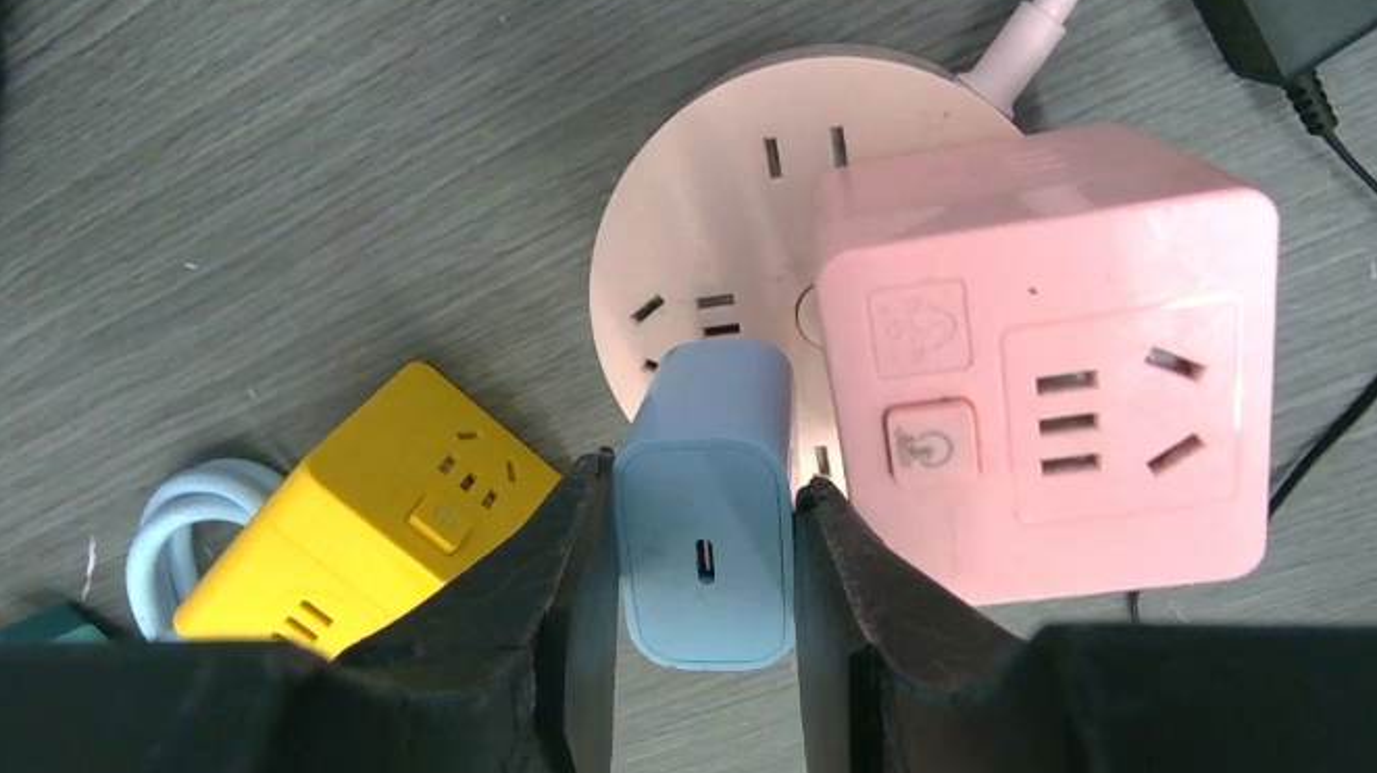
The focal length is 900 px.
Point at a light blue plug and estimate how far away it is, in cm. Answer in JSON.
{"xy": [703, 488], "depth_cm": 13.5}
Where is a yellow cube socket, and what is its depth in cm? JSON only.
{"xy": [421, 482], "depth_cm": 19.7}
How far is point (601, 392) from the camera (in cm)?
22.7
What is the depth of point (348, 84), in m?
0.202
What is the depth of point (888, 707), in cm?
7.6
